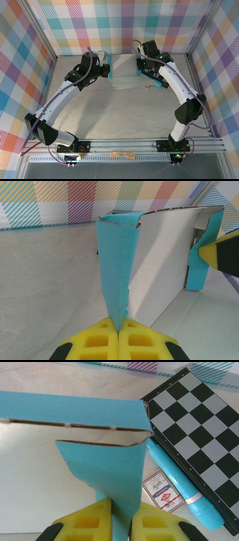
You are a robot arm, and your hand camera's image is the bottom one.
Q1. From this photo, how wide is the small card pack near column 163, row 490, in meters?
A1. 0.057m

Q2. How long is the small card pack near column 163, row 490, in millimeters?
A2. 88mm

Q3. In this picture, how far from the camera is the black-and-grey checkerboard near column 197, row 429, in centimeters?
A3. 32.4cm

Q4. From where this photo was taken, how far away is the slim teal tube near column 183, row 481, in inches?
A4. 12.1in

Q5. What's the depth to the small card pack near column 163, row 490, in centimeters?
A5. 32.2cm

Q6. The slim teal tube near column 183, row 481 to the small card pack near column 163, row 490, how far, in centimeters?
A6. 4.6cm

